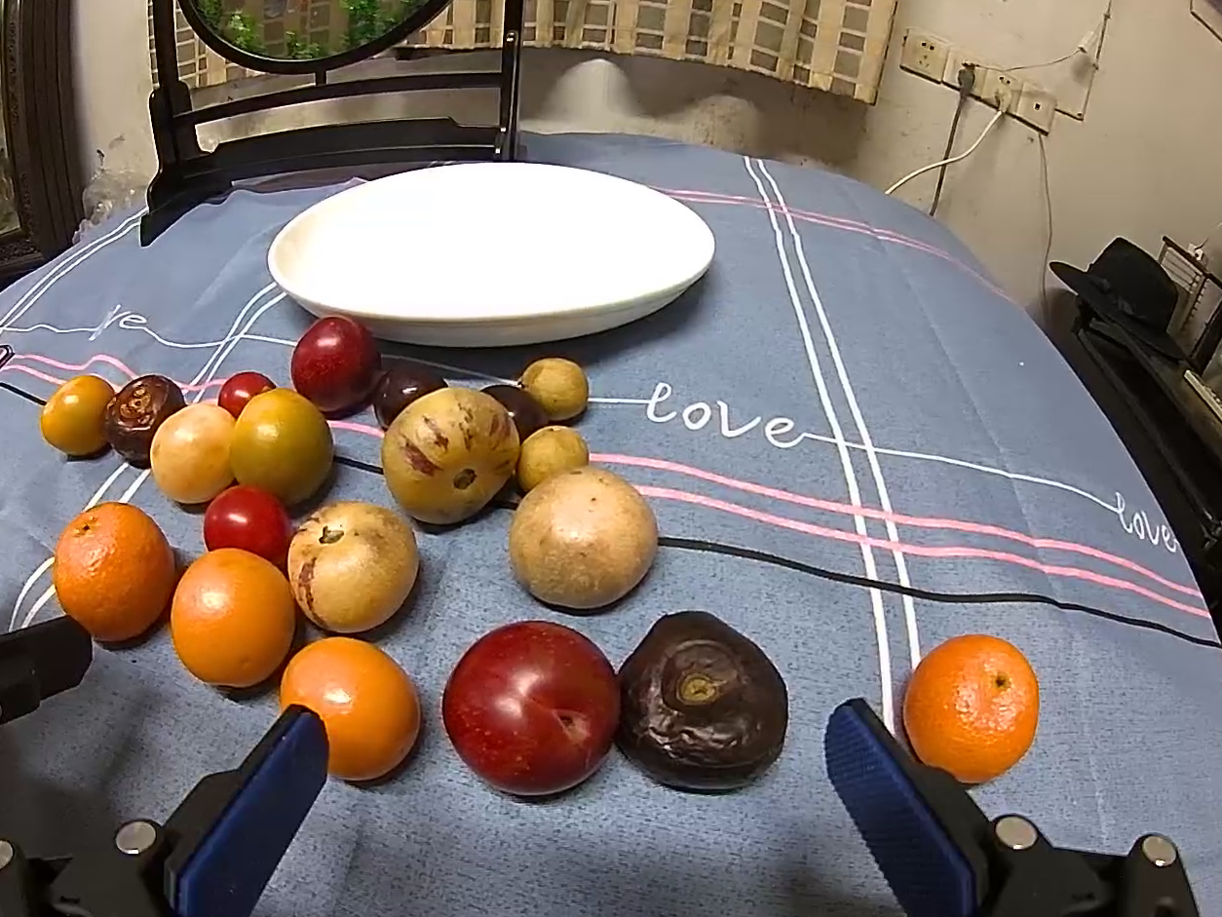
the red plum broader than 70mm
Answer:
No
Would you say the dark wrinkled fruit or the dark wooden stand is farther from the camera?
Answer:
The dark wooden stand
Give me the depth of the red plum.
Answer:
124mm
